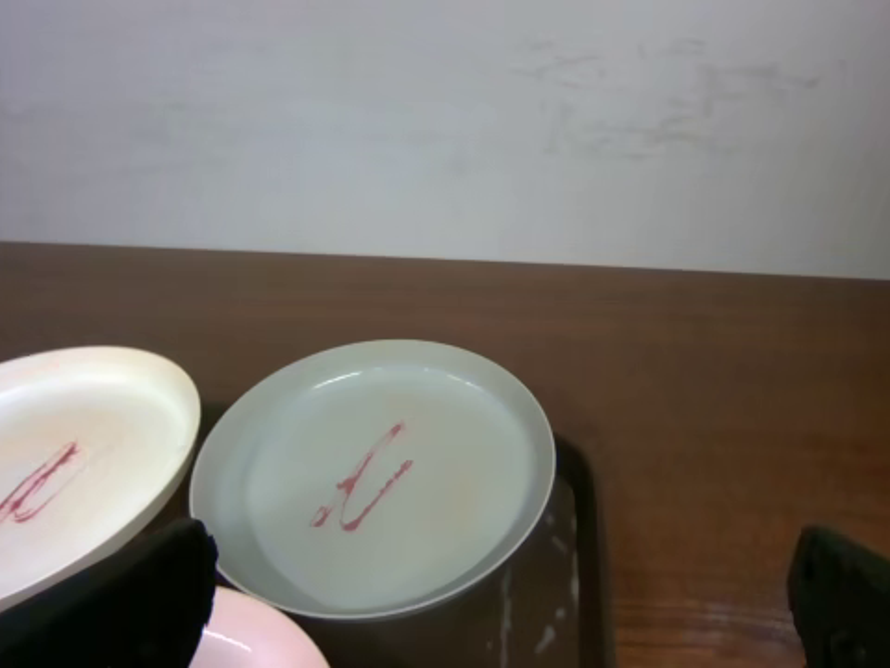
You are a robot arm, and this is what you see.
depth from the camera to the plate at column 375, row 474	0.334 m
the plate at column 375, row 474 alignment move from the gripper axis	left 0.070 m, then down 0.139 m
